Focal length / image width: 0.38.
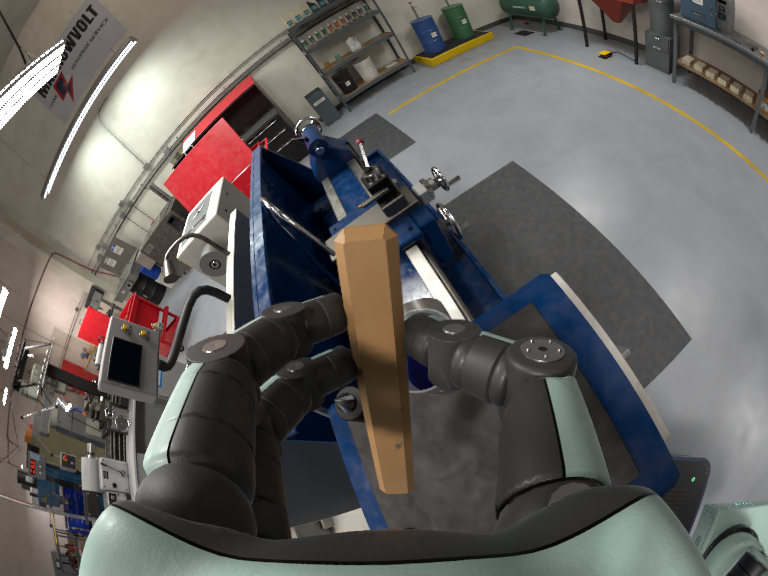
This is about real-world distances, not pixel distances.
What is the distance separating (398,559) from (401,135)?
3.46 m

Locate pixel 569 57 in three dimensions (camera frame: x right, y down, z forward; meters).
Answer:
(2.423, -3.011, 2.384)

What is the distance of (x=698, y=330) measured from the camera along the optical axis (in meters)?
0.94

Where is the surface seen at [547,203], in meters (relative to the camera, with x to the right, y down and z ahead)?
(1.166, -0.602, 1.787)

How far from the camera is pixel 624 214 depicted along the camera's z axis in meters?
1.46

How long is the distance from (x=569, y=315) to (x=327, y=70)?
4.60 meters

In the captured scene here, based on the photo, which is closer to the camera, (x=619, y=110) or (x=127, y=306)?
(x=619, y=110)

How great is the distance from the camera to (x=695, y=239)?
43.46 inches

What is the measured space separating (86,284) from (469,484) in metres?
7.69

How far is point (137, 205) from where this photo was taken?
3.88m

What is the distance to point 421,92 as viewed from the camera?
131.10 inches

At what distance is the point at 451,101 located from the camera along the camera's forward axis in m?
2.91

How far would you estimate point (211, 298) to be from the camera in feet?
11.35

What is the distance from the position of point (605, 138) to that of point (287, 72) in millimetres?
4368

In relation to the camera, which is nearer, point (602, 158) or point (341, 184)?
point (341, 184)

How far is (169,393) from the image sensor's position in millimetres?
2294

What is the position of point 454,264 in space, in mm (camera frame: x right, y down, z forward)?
(287, -96, 1158)

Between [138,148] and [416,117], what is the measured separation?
4504 millimetres

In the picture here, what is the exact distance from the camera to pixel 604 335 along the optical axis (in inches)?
11.88

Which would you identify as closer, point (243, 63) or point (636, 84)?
point (636, 84)

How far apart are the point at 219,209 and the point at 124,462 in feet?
7.95

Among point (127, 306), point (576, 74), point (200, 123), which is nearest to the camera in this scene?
point (576, 74)

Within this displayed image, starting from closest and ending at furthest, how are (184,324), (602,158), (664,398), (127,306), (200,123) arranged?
(184,324), (664,398), (602,158), (127,306), (200,123)
